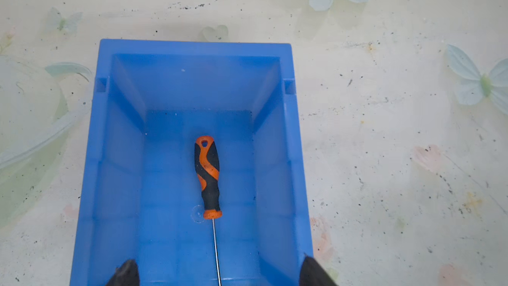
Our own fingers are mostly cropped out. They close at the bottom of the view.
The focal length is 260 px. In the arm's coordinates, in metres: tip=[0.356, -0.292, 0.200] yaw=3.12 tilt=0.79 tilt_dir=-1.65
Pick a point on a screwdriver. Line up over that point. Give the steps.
Screwdriver: at (208, 177)
Spot straight below the gripper: (207, 240)
Offset right in the picture ~ 0.000 m
Offset up in the picture ~ 0.058 m
Picture right, in the arm's axes = (cos(yaw), sin(yaw)) = (cos(3.12), sin(3.12)) = (-1.000, 0.022)
Picture up, in the arm's axes = (-sin(yaw), cos(yaw)) = (-0.022, -1.000)
Move = offset right * picture right + offset up * picture up = 0.000 * (-1.000, 0.022) + 0.058 * (-0.022, -1.000) = (-0.001, -0.058) m
Target = tip + move = (0.356, -0.292) + (-0.001, -0.058) = (0.355, -0.350) m
Distance to move = sqrt((-0.001)**2 + (-0.058)**2) = 0.058 m
Lined up to begin with (within 0.02 m)? 0.058 >= 0.02, so no
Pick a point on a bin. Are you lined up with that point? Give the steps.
Bin: at (118, 152)
Spot straight below the gripper: (207, 240)
Offset right in the picture ~ -0.074 m
Offset up in the picture ~ 0.067 m
Picture right, in the arm's axes = (cos(yaw), sin(yaw)) = (cos(3.12), sin(3.12)) = (-1.000, 0.022)
Picture up, in the arm's axes = (-sin(yaw), cos(yaw)) = (-0.022, -1.000)
Move = offset right * picture right + offset up * picture up = -0.074 * (-1.000, 0.022) + 0.067 * (-0.022, -1.000) = (0.073, -0.069) m
Target = tip + move = (0.356, -0.292) + (0.073, -0.069) = (0.429, -0.361) m
Distance to move = sqrt(0.073**2 + (-0.069)**2) = 0.100 m
Lined up (within 0.02 m)? 0.100 >= 0.02, so no
